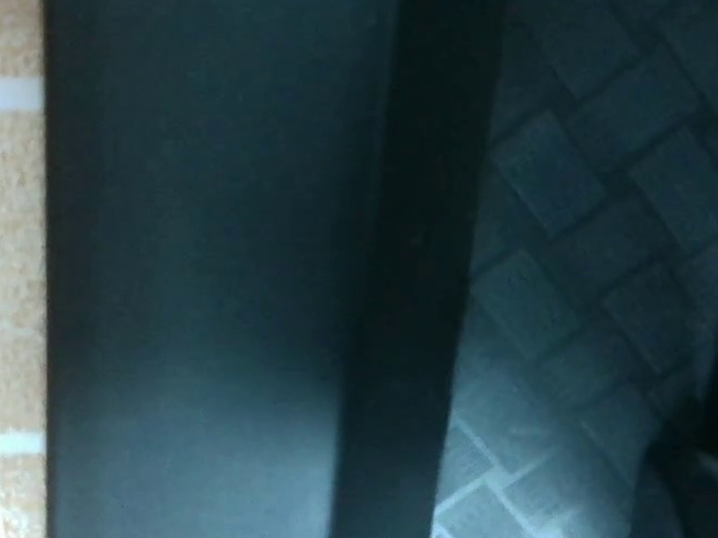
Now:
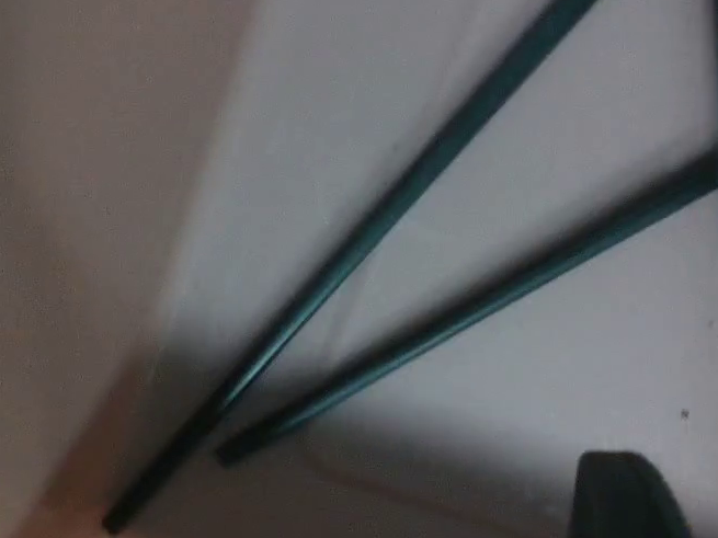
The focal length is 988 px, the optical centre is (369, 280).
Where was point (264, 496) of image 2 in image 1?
out of view
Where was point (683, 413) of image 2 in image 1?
out of view
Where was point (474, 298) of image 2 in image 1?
out of view
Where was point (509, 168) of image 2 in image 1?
out of view
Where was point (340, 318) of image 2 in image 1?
out of view
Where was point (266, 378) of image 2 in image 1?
out of view
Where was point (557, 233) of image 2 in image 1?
out of view
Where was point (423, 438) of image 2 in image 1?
out of view
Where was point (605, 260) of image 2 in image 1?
out of view
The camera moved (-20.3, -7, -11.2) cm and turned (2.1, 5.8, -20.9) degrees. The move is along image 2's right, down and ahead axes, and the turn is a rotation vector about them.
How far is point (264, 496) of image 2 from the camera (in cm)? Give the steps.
Match in image 1: out of view, so can't triangulate
Depth by eye ≈ 21.1 cm
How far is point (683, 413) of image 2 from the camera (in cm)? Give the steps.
Match in image 1: out of view, so can't triangulate
Depth by eye ≈ 20.5 cm
